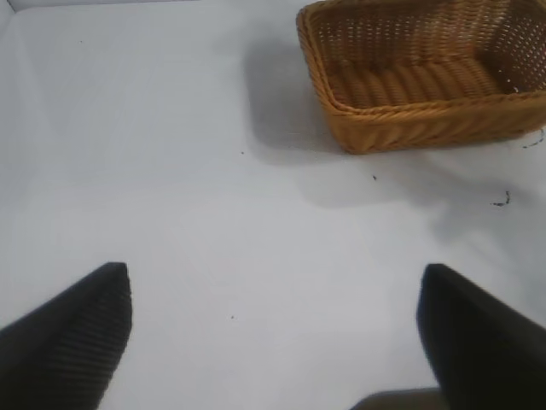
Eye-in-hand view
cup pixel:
no cup in view
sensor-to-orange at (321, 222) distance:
orange not found
